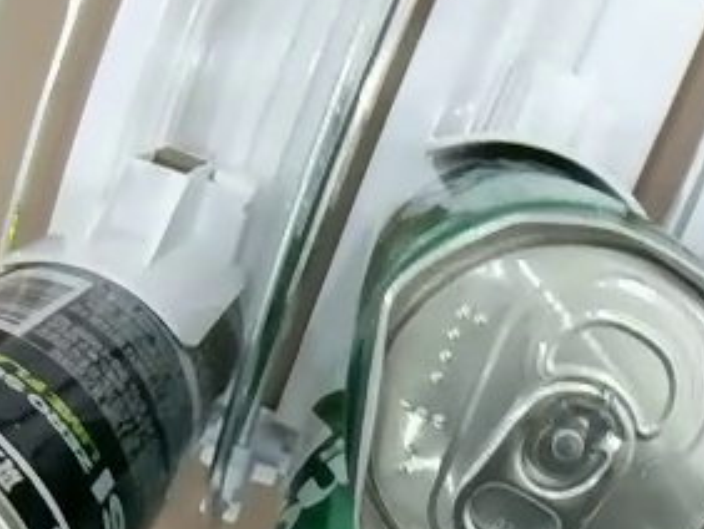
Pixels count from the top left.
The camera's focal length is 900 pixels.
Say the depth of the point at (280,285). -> 0.230 meters.
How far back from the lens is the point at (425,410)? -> 0.095 meters.
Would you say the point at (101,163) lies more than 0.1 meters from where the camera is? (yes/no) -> Yes.
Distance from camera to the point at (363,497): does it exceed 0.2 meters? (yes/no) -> No.
